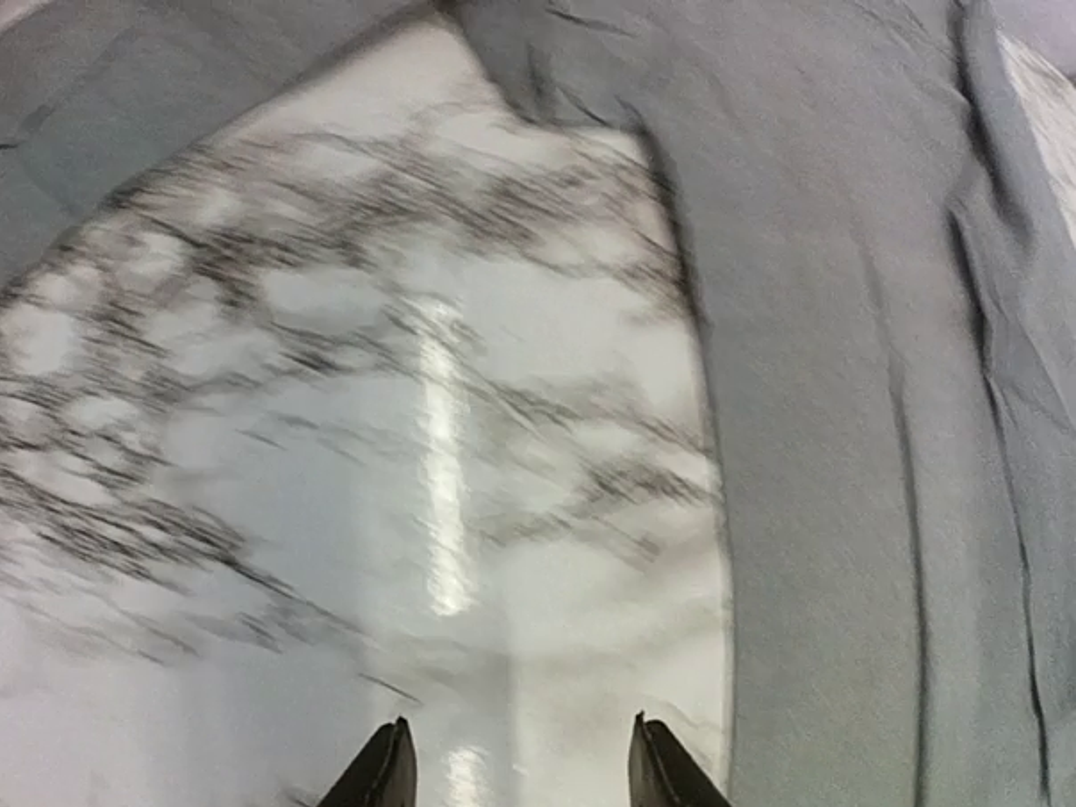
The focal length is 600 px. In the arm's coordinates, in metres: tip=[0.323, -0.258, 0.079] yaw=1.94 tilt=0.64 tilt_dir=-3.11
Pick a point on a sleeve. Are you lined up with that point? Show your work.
Sleeve: at (567, 61)
Spot straight below the gripper: (465, 669)
Error right in the image ~ 0.038 m
Error up in the image ~ 0.215 m
Image right, in the arm's axes = (cos(yaw), sin(yaw)) = (cos(1.94), sin(1.94)) = (-0.361, 0.933)
Image up, in the arm's axes = (-sin(yaw), cos(yaw)) = (-0.933, -0.361)
Move = error right * image right + error up * image up = 0.038 * (-0.361, 0.933) + 0.215 * (-0.933, -0.361) = (-0.214, -0.042) m
Target = tip + move = (0.323, -0.258) + (-0.214, -0.042) = (0.109, -0.300) m
Length of the move = sqrt((-0.214)**2 + (-0.042)**2) = 0.218 m
Lined up (within 0.02 m)? 0.218 >= 0.02, so no
